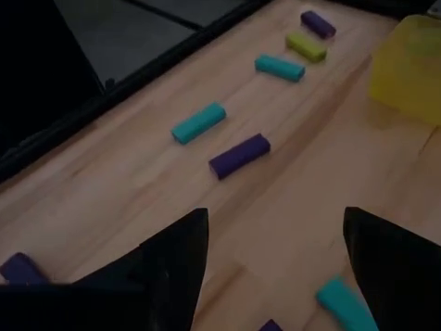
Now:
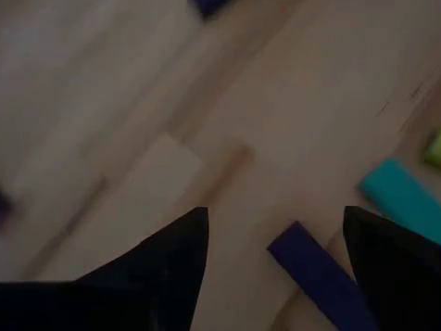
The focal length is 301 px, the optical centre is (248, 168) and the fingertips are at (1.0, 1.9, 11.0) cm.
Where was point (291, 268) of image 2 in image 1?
out of view
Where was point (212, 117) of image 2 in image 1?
[221, 243]
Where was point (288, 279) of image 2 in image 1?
out of view
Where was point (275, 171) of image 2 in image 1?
[259, 283]
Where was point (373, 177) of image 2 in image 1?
[324, 290]
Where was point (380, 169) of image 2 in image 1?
[328, 285]
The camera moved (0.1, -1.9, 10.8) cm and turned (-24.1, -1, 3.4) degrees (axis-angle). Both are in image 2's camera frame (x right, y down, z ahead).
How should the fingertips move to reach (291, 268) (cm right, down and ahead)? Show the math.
Same point in image 1: out of view, so can't triangulate
Depth ≈ 17.0 cm
Right of the camera = (x − centre x) × depth ÷ focal length = (291 − 248) × 17.0 ÷ 301 = 2.4 cm
Down from the camera = (y − centre y) × depth ÷ focal length = (268 − 168) × 17.0 ÷ 301 = 5.6 cm
From the fingertips = (right, down, depth) − fingertips = (2.4, 5.6, 17.0) − (1.0, 1.9, 11.0) = (1.4, 3.7, 6.0) cm
Between the fingers? no
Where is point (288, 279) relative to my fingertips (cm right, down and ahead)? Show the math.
Same point in image 1: out of view, so can't triangulate
Depth ≈ 17.8 cm
Right of the camera = (x − centre x) × depth ÷ focal length = (288 − 248) × 17.8 ÷ 301 = 2.4 cm
Down from the camera = (y − centre y) × depth ÷ focal length = (279 − 168) × 17.8 ÷ 301 = 6.6 cm
From the fingertips = (right, down, depth) − fingertips = (2.4, 6.6, 17.8) − (1.0, 1.9, 11.0) = (1.4, 4.7, 6.8) cm
Between the fingers? no
